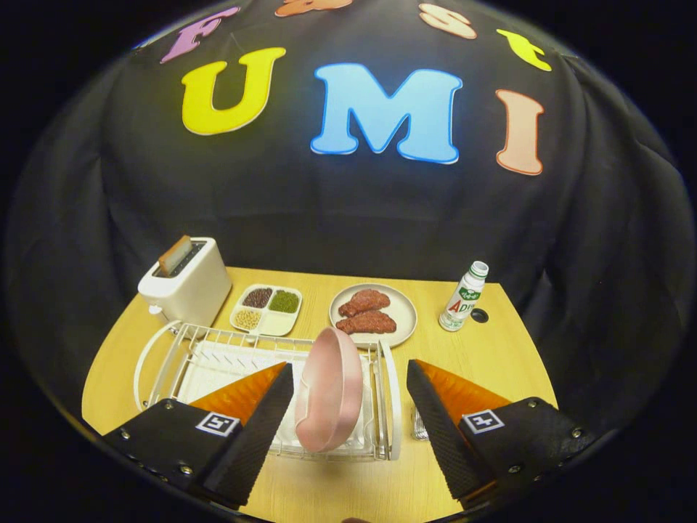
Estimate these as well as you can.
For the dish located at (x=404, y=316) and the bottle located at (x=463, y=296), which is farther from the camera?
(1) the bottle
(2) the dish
2

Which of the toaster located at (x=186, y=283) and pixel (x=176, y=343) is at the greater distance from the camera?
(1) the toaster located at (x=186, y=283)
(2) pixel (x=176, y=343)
1

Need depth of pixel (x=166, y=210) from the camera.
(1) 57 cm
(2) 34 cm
1

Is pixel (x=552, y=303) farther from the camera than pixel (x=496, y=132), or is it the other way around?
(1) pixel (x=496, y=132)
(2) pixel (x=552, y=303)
2

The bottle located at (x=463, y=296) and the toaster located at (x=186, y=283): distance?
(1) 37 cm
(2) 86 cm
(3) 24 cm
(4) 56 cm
4

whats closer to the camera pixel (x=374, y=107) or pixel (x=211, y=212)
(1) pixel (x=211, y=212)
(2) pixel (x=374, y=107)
2

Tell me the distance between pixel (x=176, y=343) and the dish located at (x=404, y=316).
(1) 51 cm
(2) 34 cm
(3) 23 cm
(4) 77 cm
1

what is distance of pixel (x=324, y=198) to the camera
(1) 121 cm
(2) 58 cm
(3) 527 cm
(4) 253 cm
2

